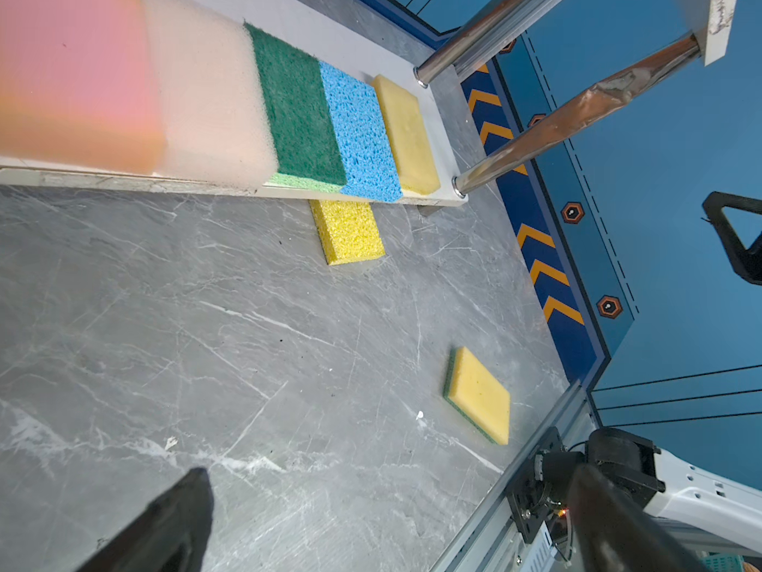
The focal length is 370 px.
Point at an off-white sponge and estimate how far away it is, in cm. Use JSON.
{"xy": [215, 119], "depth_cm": 22.5}
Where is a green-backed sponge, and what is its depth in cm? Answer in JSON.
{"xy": [292, 78], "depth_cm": 29.7}
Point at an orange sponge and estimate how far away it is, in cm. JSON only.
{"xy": [59, 81], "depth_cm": 16.7}
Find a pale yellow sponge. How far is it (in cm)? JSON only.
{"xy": [346, 224], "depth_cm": 39.3}
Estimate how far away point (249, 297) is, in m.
0.303
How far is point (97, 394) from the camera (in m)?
0.217
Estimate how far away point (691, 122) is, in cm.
64.8
